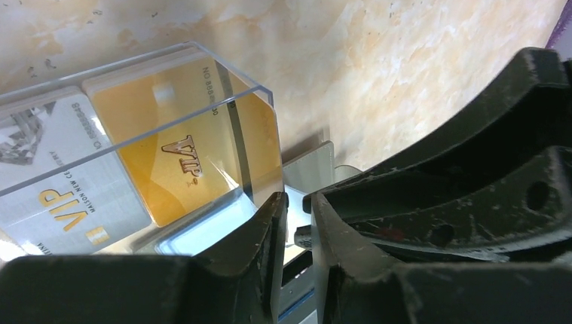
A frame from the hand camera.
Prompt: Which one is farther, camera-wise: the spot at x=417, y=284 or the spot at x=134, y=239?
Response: the spot at x=134, y=239

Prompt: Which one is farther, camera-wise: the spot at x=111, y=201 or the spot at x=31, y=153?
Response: the spot at x=111, y=201

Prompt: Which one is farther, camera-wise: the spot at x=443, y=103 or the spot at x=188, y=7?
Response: the spot at x=443, y=103

